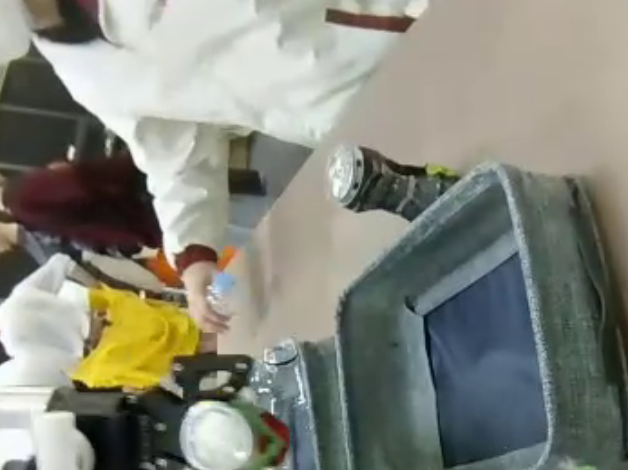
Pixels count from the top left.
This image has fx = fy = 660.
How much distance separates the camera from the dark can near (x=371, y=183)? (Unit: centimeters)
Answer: 58.6 centimeters.
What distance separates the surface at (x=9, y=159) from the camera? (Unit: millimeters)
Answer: 5444 millimeters.
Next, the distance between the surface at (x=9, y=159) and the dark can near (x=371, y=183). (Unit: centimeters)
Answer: 562.5 centimeters.
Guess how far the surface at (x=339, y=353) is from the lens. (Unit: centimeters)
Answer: 63.6 centimeters.
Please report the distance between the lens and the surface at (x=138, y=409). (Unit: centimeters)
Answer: 44.5 centimeters.
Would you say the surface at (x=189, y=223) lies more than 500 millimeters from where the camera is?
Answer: Yes.
